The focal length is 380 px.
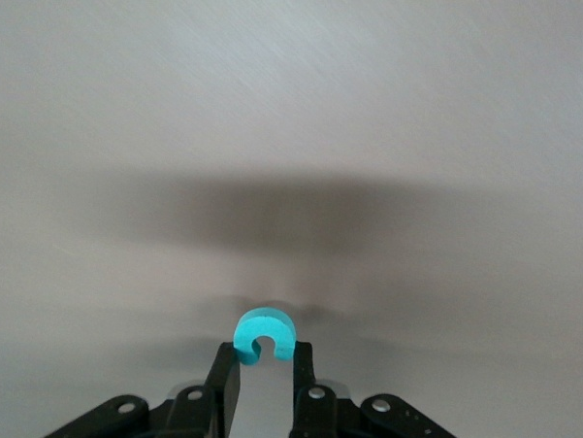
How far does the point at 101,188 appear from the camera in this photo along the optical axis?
153mm

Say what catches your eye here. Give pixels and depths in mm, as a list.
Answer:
- plain tabletop [286,110]: 146 mm

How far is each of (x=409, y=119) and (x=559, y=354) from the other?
5.19 inches

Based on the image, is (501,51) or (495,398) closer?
(501,51)

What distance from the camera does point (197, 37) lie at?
0.139 meters

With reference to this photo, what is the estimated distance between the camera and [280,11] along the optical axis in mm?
137

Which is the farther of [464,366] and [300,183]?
[464,366]

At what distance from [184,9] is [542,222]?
0.544ft

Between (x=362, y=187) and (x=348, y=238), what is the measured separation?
0.072ft

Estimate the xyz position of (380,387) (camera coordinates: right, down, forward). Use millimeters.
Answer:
(43, 80, 179)

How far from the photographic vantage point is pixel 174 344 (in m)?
0.172

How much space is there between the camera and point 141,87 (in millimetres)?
143

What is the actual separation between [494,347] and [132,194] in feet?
0.574

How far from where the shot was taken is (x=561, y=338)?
6.79 inches

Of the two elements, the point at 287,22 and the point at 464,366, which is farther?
the point at 464,366

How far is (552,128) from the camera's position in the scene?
0.148 meters

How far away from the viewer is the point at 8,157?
5.88 inches

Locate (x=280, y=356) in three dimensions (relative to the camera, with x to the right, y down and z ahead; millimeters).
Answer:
(-4, 55, 149)
